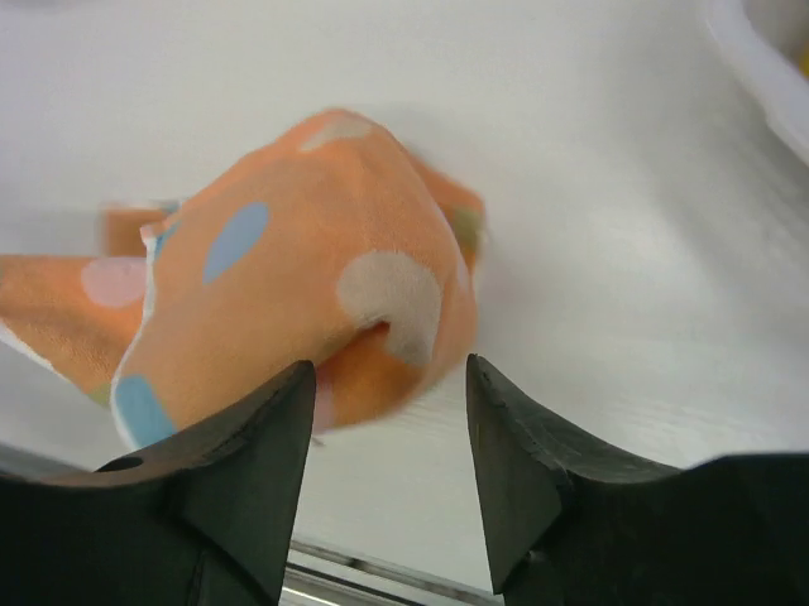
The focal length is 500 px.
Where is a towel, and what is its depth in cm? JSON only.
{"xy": [326, 253], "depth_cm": 19.1}
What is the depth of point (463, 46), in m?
0.308
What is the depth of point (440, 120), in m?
0.314
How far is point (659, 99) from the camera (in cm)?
27.9
